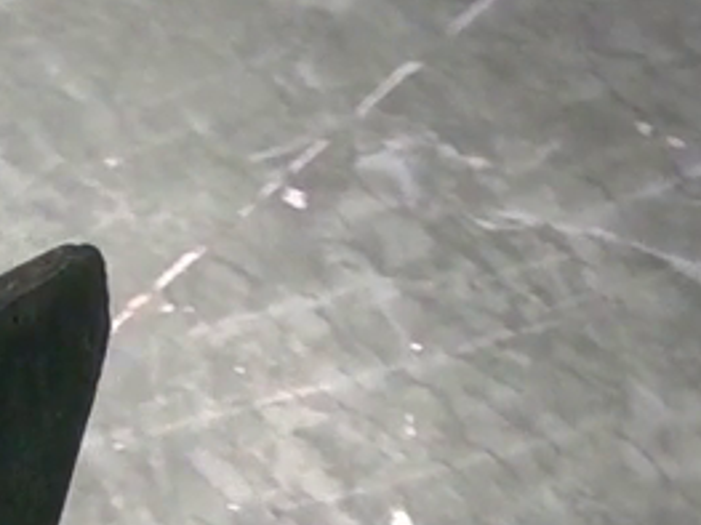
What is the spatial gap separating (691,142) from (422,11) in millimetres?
103

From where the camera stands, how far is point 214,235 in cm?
41.5

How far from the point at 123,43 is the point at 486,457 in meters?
0.20

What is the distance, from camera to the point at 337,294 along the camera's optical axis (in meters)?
0.39

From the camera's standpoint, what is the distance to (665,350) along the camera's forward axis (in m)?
0.35

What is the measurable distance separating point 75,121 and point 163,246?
0.208 ft

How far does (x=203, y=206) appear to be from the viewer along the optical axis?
16.47 inches

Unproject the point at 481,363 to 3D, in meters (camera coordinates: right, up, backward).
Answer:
(0.042, -0.031, -0.371)

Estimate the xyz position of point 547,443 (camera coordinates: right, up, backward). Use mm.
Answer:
(62, -55, -360)

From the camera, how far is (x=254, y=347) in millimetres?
405

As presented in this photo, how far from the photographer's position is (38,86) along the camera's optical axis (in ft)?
1.49

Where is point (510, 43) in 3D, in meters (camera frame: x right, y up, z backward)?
(0.053, 0.073, -0.376)

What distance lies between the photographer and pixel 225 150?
0.42 meters

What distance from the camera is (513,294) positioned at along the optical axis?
1.208 ft

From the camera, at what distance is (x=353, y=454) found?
38.7cm

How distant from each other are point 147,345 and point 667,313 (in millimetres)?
183
